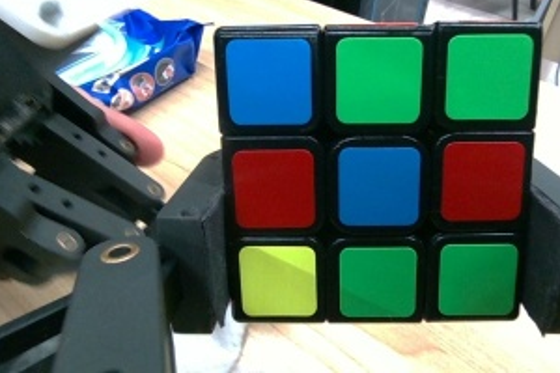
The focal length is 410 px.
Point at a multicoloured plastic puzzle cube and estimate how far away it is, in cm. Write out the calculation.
Location: (378, 114)
Opposite edges: (224, 171), (529, 171)
Size in the image = 529 - 224 = 305 px
True size ~ 5.9 cm
Distance from the camera = focal length * true size / size in the image = 410 * 5.9 / 305 = 7.9 cm
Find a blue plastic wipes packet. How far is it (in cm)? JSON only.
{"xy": [122, 51], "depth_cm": 30.8}
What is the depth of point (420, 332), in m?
0.176
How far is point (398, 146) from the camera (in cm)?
7.7
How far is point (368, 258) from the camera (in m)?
0.082
